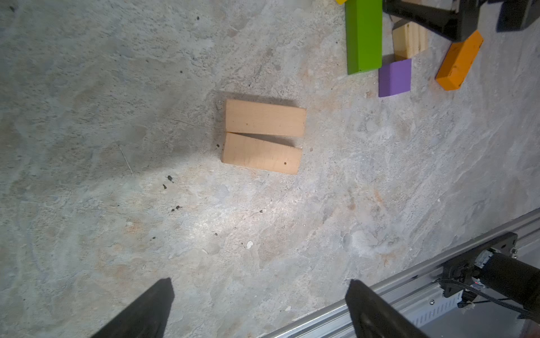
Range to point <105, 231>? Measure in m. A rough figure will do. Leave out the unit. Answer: 0.16
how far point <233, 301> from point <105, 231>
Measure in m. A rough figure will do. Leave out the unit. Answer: 0.15
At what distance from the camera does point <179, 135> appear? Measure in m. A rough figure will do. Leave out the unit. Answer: 0.16
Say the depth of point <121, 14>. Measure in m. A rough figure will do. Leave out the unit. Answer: 0.13
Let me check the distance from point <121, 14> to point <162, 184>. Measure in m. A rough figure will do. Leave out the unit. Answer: 0.12
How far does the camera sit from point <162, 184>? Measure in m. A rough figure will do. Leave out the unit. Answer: 0.17
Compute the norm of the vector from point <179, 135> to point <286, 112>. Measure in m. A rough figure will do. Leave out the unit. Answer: 0.10
